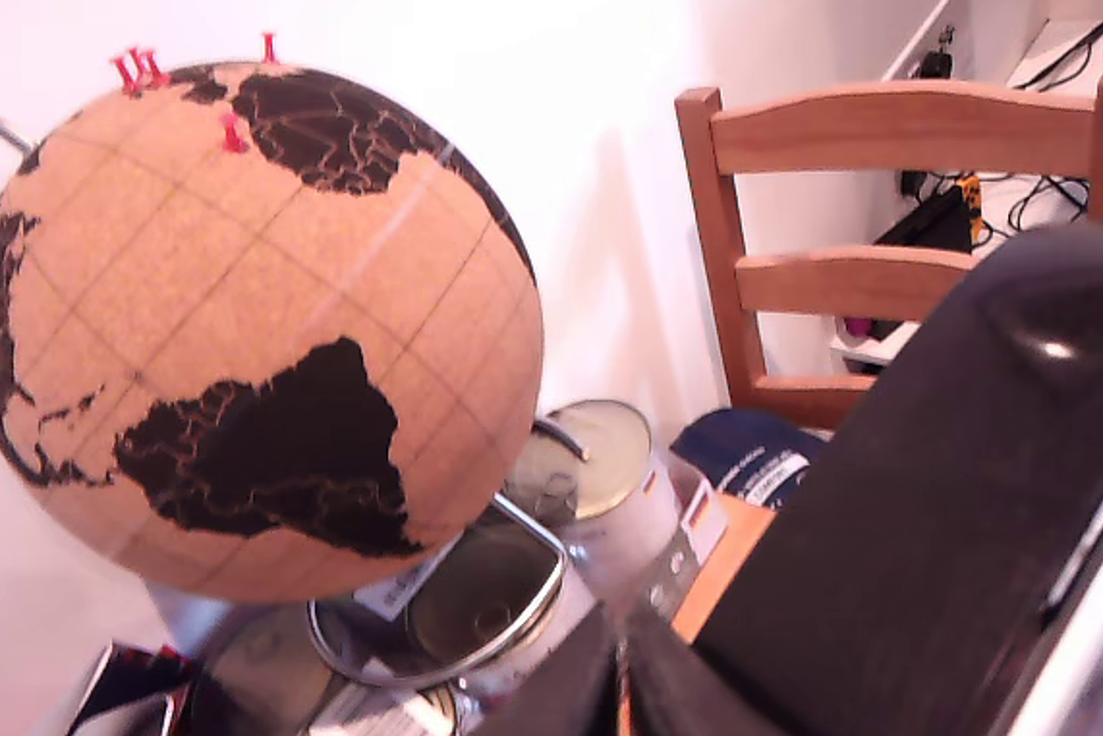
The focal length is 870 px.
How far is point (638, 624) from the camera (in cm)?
12.1
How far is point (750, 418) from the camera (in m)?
0.82
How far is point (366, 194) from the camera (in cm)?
32.3
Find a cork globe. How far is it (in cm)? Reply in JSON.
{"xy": [252, 333], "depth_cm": 30.3}
